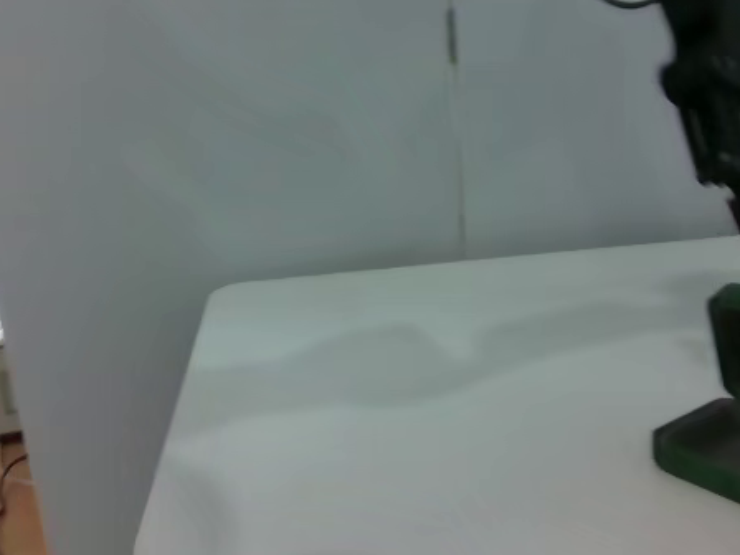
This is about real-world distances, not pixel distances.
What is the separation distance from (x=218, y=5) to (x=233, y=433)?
33.0 cm

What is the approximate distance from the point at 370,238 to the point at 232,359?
0.649 ft

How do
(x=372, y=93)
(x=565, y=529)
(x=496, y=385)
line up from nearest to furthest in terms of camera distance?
(x=565, y=529), (x=496, y=385), (x=372, y=93)

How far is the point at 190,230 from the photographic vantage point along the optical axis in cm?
77.2

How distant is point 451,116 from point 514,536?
0.40m

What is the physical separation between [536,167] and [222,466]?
39.5 cm

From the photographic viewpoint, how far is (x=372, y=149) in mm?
769

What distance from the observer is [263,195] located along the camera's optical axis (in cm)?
77.0

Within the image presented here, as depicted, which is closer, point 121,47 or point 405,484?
point 405,484

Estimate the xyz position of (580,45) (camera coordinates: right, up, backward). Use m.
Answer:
(0.162, 0.179, -0.770)

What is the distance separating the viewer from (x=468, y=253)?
0.81 metres

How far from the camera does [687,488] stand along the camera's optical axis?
19.16 inches

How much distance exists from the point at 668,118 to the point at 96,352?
493 millimetres

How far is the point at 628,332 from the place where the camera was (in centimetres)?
65.7

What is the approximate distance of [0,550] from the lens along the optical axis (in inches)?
66.90

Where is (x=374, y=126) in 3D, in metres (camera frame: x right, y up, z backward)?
(0.003, 0.116, -0.763)

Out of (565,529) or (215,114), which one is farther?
(215,114)

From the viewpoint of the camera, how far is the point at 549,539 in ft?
1.48

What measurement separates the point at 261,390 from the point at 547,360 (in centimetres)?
17.6

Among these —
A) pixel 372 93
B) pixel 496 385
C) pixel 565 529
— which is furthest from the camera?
pixel 372 93

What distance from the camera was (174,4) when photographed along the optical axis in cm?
71.2

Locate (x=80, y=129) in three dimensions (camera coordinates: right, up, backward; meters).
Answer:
(-0.214, 0.109, -0.734)

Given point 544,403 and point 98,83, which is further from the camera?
point 98,83
